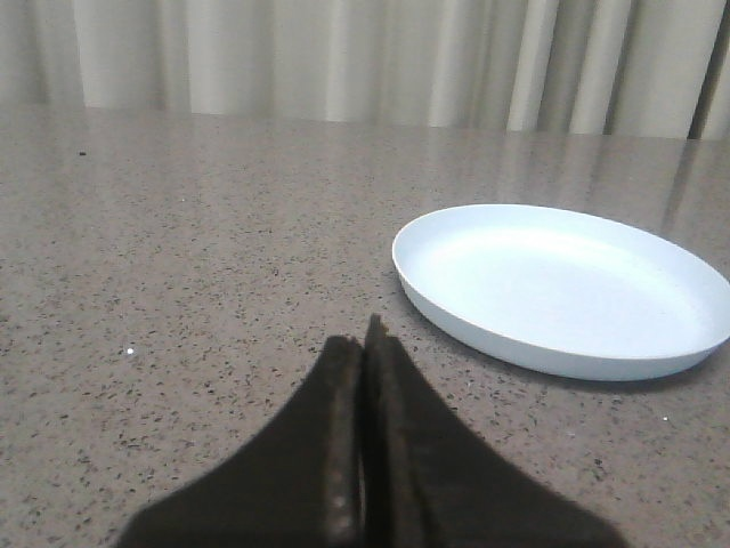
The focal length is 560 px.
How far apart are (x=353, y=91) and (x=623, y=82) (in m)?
0.361

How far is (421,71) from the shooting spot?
724mm

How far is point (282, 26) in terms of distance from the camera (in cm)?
70.1

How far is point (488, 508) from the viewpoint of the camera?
6.2 centimetres

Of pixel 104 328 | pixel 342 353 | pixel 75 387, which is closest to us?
pixel 342 353

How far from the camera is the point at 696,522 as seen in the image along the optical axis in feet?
0.608

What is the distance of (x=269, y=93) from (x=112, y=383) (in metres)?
0.563

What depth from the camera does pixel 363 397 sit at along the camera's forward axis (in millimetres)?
108

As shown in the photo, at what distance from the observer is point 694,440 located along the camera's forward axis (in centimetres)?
22.1

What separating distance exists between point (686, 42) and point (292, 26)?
0.494 m

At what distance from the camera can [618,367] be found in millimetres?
241

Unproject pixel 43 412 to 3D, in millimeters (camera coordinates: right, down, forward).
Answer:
(-124, 63, 217)

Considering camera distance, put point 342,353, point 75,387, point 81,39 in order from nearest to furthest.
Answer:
point 342,353, point 75,387, point 81,39

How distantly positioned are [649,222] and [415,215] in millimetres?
188

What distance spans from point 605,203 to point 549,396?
0.958 ft

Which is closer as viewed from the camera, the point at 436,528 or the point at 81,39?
the point at 436,528

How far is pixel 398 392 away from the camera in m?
0.092

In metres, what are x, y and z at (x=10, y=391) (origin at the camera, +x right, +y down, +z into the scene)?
(-0.143, 0.057, 0.227)

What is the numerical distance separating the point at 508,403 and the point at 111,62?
66.3 centimetres

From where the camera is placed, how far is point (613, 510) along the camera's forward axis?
0.619 ft

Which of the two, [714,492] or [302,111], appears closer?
[714,492]

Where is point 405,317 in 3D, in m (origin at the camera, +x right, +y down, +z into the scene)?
(0.021, 0.036, 0.294)

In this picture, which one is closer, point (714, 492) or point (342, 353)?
point (342, 353)
